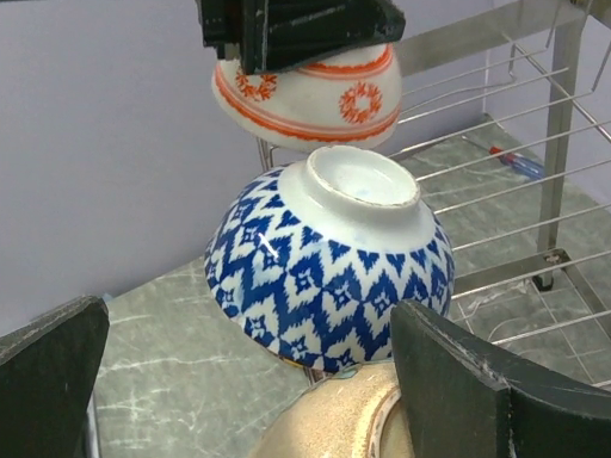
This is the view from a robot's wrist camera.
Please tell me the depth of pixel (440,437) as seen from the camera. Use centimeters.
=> The camera is 10.7 cm from pixel (440,437).
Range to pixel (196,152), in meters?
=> 0.713 m.
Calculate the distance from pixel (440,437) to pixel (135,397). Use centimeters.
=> ~62.9 cm
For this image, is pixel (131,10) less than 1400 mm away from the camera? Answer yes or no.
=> Yes.
